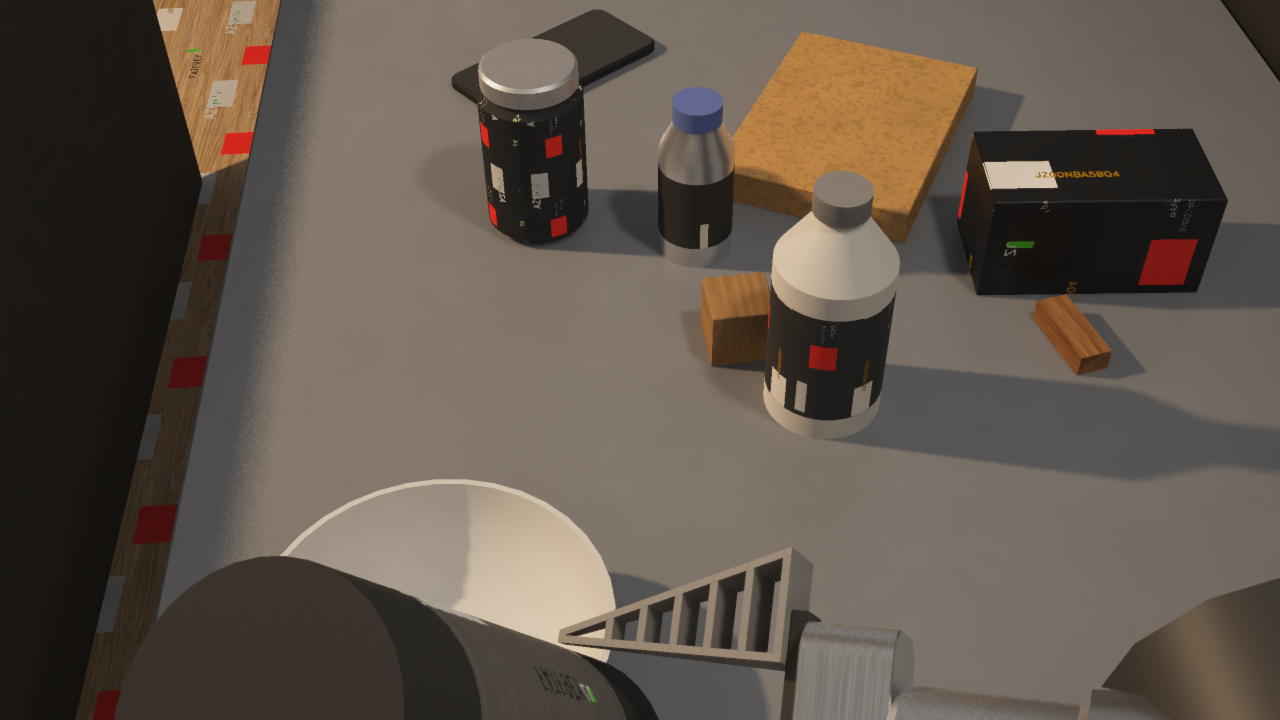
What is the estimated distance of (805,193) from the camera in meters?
0.920

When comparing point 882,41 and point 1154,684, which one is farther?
point 882,41

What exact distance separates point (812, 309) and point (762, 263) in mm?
175

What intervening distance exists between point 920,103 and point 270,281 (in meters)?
0.451

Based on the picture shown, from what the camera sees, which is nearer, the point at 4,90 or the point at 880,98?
the point at 880,98

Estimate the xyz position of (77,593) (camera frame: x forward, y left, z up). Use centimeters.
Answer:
(138.9, 54.4, -22.6)

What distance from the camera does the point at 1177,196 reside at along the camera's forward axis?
2.725 feet

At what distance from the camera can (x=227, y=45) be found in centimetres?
222.7

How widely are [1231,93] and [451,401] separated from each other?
0.614 metres

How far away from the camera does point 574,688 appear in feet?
1.375

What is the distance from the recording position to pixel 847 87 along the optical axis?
3.288ft

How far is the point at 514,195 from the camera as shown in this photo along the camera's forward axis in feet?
2.915

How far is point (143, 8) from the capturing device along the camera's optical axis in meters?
1.737

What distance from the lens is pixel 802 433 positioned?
2.606 ft

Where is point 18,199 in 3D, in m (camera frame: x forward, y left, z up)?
(1.300, 0.562, 0.145)

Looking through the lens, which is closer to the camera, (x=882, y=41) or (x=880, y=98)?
(x=880, y=98)

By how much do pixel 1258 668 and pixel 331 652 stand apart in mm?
232
